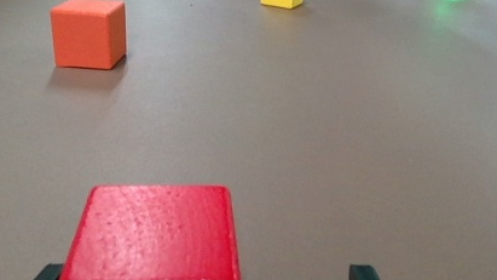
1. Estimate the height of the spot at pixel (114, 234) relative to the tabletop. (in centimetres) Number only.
4.6
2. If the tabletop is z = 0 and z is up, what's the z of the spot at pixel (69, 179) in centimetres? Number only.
0.0
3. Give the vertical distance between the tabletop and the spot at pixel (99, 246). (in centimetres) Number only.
4.6
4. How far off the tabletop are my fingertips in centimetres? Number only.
2.0
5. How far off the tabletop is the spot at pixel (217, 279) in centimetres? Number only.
4.5
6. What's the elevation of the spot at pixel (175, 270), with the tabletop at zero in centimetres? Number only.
4.5
